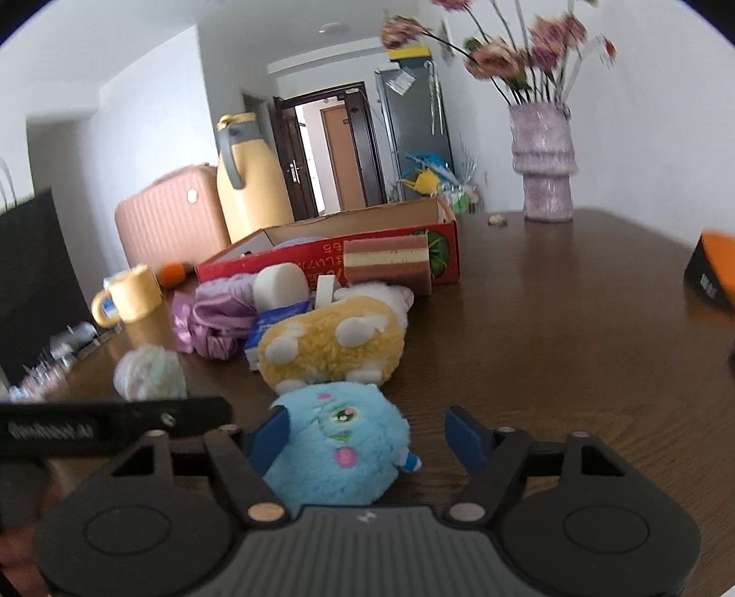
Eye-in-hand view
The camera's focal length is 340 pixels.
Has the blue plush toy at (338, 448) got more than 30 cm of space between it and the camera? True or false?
False

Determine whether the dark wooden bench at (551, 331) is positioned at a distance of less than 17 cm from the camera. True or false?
False

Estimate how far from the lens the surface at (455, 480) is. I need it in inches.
6.2 in

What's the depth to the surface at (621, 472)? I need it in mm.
66 mm

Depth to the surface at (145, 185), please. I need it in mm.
2620 mm

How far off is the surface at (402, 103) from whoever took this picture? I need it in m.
2.615 m

